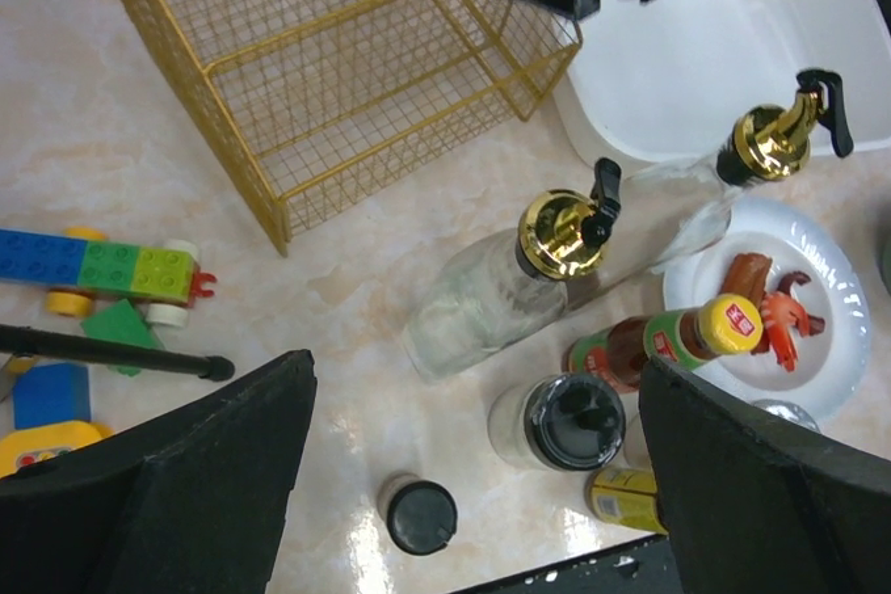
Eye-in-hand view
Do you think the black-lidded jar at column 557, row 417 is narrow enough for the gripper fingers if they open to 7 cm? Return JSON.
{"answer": true}
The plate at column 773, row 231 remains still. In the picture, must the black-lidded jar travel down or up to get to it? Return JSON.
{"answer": "up"}
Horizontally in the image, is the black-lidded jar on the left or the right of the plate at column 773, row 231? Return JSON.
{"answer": "left"}
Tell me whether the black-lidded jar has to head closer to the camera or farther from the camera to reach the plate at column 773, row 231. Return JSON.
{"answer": "farther"}
